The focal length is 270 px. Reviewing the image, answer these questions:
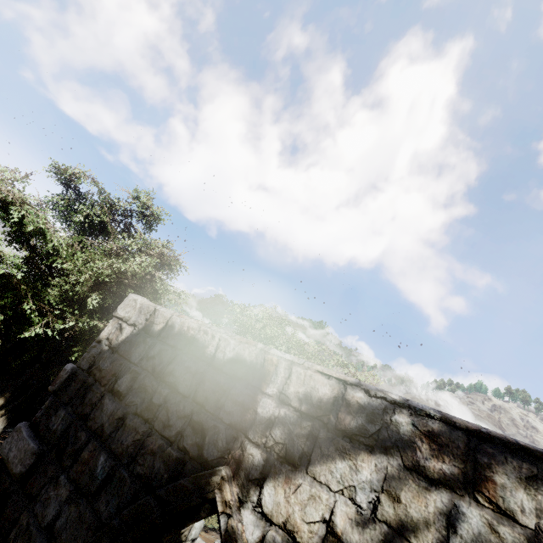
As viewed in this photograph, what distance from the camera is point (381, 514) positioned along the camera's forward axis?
1977 millimetres

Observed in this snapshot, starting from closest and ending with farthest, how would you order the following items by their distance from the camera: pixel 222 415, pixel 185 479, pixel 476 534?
pixel 476 534 → pixel 185 479 → pixel 222 415

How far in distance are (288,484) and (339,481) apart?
434 mm

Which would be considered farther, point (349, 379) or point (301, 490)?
point (349, 379)

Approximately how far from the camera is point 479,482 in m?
1.90

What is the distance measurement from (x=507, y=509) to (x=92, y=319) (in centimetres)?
813

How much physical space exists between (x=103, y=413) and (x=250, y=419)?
77.7 inches

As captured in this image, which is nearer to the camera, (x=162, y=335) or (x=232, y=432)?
(x=232, y=432)

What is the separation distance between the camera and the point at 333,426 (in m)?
2.41

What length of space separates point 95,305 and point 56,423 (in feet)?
14.2

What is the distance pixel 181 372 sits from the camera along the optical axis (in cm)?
330

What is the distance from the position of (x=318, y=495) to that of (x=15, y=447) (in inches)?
150

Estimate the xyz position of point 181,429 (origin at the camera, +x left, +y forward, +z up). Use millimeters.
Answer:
(945, 2867, -1671)

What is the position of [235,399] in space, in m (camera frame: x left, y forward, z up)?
(0.38, 2.87, -1.35)

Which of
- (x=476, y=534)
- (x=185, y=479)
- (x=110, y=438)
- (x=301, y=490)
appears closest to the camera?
(x=476, y=534)

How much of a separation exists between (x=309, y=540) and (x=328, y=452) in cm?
58

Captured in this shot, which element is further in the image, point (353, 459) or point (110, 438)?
point (110, 438)

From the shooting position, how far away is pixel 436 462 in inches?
80.3

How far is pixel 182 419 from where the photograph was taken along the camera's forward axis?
2932mm

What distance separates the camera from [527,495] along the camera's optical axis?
180cm

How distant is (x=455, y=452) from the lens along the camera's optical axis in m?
2.04

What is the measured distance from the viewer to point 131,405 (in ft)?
10.7

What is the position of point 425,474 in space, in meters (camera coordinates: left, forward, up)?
(-1.15, 2.02, -1.51)
